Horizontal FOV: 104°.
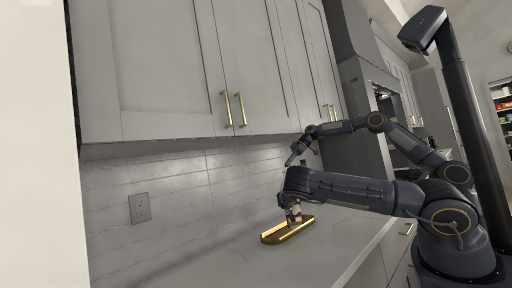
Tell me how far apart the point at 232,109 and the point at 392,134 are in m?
0.69

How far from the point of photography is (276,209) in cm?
134.5

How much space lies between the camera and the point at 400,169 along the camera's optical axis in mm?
2385

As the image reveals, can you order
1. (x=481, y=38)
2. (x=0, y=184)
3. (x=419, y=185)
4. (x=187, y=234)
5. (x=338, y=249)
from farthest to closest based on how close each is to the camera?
(x=481, y=38) > (x=187, y=234) > (x=338, y=249) > (x=419, y=185) > (x=0, y=184)

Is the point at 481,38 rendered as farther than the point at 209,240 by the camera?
Yes

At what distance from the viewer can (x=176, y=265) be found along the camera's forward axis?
878mm

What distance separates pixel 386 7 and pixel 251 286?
10.450 ft

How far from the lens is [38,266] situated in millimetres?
186

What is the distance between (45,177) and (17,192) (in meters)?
0.02

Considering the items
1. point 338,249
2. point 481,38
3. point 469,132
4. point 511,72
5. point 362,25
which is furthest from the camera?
point 481,38

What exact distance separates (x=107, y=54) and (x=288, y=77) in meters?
0.86

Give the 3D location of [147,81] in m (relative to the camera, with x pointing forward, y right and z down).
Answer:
(0.644, -0.348, -0.200)

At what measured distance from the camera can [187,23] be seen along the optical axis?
78.7 cm

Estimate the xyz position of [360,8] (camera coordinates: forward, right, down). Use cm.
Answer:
(228.4, 118.9, -154.1)

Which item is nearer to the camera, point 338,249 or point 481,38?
point 338,249

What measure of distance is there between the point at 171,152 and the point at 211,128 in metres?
0.33

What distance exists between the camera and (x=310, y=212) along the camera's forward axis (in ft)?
4.28

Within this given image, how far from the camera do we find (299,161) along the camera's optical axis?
1.62m

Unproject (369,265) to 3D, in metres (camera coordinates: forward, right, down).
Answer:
(0.784, 0.443, 0.474)

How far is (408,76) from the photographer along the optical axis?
13.091 ft

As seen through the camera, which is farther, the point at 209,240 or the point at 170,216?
the point at 209,240

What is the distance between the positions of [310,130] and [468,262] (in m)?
0.74

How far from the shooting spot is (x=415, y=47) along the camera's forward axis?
637 millimetres
